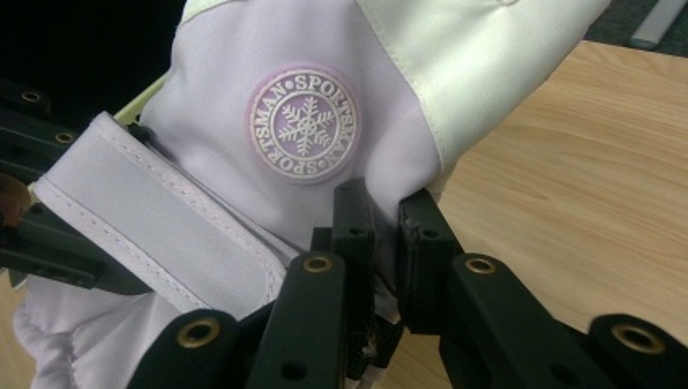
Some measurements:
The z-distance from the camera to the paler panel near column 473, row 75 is 8.1 cm.
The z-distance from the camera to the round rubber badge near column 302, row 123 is 8.1 cm.
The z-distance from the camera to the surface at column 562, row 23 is 8.2 cm.
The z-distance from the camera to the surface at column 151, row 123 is 8.9 cm.
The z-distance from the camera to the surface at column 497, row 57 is 8.1 cm.
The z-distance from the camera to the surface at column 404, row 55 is 8.1 cm.
